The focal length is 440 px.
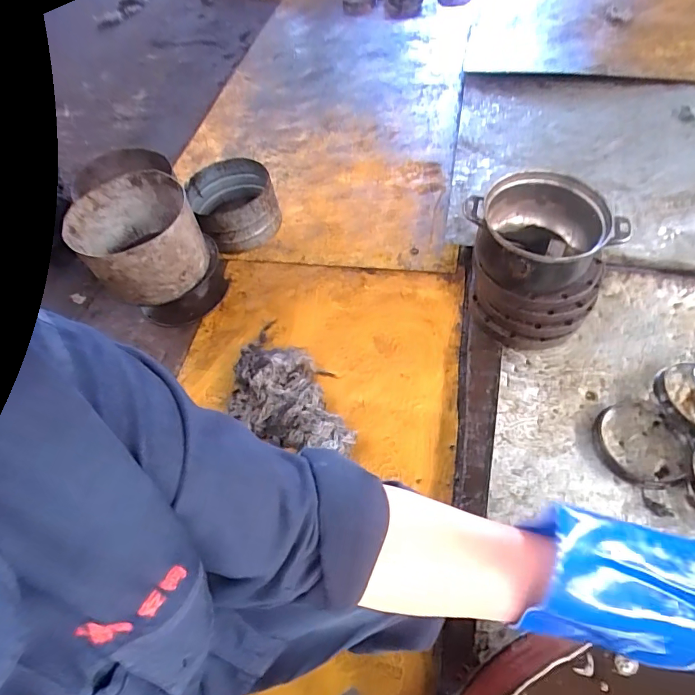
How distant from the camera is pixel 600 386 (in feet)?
3.008

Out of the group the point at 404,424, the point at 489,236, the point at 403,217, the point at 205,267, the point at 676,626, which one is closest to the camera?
the point at 676,626

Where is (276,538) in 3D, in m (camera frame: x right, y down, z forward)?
(-0.045, 0.121, 0.281)

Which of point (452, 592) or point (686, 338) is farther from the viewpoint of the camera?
point (686, 338)

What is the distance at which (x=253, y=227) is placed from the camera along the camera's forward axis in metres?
1.209

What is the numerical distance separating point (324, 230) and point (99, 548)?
116.4 centimetres

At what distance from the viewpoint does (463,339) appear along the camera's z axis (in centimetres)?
102.2

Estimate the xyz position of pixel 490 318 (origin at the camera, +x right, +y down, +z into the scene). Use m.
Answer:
(0.311, -0.063, 0.966)

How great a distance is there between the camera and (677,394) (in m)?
0.901

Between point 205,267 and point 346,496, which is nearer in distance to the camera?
point 346,496

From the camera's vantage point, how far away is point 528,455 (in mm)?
853

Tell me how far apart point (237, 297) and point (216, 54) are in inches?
61.88

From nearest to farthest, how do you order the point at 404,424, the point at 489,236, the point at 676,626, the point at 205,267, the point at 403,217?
the point at 676,626 < the point at 489,236 < the point at 404,424 < the point at 205,267 < the point at 403,217

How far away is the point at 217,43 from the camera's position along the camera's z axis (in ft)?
6.978

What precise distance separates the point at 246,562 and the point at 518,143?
1445 millimetres

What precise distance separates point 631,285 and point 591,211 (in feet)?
0.884

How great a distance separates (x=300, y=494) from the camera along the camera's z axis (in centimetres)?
30.4

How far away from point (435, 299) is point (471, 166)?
47.0cm

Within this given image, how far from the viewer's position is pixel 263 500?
278mm

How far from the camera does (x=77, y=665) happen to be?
236mm

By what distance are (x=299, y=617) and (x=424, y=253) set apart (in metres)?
0.952

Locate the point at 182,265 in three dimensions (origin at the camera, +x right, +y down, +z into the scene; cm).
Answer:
(-37.8, -18.7, 101.7)

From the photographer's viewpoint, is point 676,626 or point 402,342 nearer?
point 676,626
